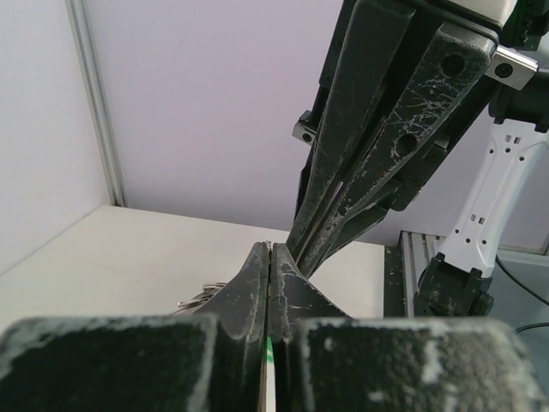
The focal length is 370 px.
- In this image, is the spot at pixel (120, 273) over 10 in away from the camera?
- Yep.
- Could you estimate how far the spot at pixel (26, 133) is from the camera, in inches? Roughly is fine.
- 28 in.
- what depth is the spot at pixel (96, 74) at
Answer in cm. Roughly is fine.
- 84 cm.
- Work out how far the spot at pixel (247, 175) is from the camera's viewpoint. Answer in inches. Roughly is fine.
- 34 in.
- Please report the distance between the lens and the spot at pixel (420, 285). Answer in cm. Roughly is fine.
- 50 cm.
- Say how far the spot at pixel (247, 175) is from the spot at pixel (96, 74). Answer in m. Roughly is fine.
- 0.41 m.
